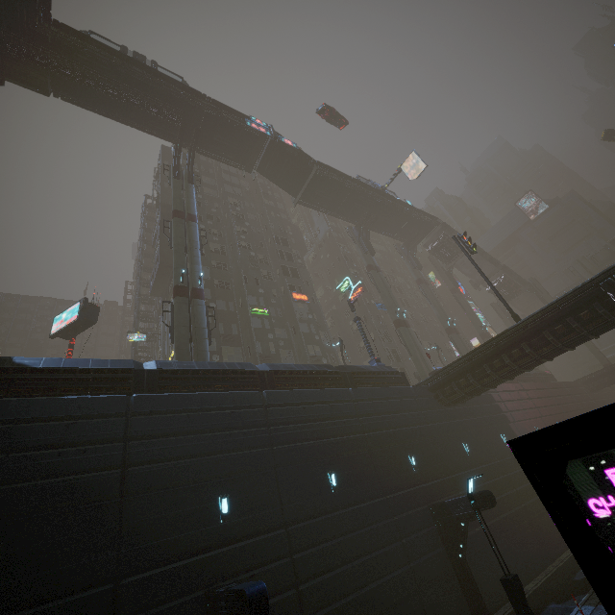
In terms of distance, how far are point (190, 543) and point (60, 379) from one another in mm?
8048

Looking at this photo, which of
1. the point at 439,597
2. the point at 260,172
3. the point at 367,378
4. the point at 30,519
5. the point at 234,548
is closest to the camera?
the point at 30,519

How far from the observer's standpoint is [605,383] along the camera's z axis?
41.0 meters

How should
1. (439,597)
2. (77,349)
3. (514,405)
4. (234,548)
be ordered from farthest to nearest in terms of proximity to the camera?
(77,349) → (514,405) → (439,597) → (234,548)

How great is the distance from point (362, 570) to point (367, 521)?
1870 mm

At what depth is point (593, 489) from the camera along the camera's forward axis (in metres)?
3.27

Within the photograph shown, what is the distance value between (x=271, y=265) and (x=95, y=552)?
34.7m

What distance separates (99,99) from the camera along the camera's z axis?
91.8ft

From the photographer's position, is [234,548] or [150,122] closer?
[234,548]

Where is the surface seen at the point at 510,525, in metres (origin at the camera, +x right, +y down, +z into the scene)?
(12.71, 13.61, 19.23)

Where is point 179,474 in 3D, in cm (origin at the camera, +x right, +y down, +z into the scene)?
(-493, 640, 1181)

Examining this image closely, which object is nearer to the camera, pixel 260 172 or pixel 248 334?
pixel 248 334

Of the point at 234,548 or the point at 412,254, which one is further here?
the point at 412,254

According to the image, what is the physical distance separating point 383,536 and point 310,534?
4019mm

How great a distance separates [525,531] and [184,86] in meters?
45.1

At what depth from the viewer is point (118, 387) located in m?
13.1

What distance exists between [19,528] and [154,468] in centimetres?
372

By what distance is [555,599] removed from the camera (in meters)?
14.6

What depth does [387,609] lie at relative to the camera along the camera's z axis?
12891 millimetres

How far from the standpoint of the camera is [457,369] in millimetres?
21594

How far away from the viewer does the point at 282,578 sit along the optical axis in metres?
11.5

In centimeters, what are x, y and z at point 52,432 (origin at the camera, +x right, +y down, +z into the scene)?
(-882, 434, 1063)

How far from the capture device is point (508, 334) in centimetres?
1959
